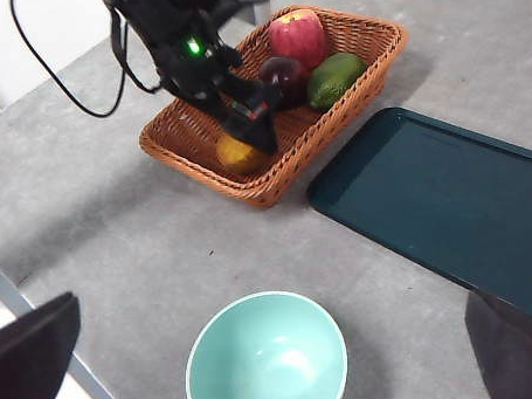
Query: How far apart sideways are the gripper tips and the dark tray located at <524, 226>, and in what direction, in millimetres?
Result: 220 millimetres to the right
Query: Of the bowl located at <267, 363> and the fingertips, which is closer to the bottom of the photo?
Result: the bowl located at <267, 363>
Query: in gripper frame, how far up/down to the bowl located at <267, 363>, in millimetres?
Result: 219 millimetres down
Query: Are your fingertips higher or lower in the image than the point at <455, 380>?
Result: higher
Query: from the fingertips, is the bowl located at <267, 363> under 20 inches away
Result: yes
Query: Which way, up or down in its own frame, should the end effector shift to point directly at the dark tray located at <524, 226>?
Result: down
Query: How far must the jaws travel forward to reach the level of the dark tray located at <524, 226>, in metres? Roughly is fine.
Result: 0.31 metres
